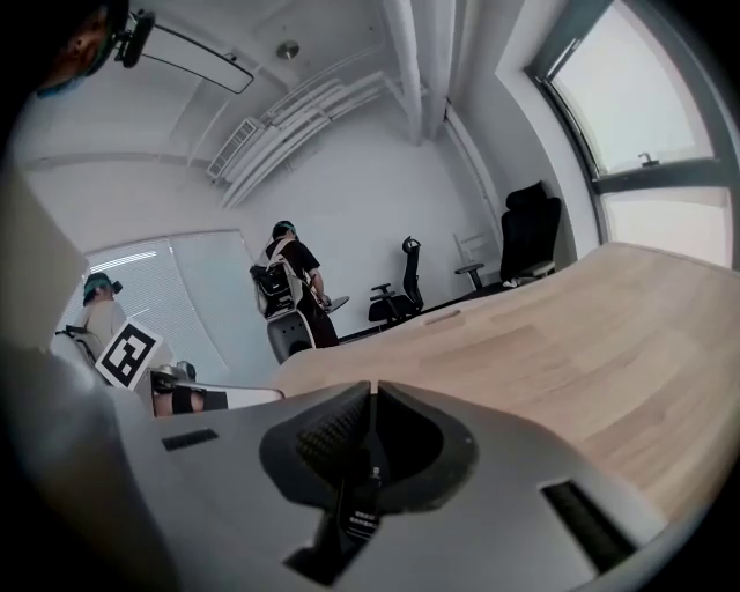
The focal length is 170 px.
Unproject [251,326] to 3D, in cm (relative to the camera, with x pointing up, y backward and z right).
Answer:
(-40.9, -210.1, -165.5)

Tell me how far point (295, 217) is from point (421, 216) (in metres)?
1.74

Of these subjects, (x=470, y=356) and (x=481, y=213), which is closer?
(x=470, y=356)

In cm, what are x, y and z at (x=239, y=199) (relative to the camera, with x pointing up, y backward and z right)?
(148.8, -208.9, -202.2)

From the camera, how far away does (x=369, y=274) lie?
2280 millimetres

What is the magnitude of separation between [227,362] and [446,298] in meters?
2.84

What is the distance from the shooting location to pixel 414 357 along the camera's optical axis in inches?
15.39

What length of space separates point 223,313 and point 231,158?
1957 mm

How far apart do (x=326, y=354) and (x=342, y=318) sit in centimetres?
189.3

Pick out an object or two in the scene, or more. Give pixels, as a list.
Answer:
- backpack (290, 282)

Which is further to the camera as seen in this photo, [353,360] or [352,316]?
[352,316]

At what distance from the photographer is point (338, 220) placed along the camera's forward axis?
85.53 inches

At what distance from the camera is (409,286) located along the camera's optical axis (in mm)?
1794

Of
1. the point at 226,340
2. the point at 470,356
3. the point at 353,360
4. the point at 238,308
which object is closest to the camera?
the point at 470,356

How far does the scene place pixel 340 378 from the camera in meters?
0.44

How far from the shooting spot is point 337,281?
7.854ft

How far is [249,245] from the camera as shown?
7.902 feet

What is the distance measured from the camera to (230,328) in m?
1.84
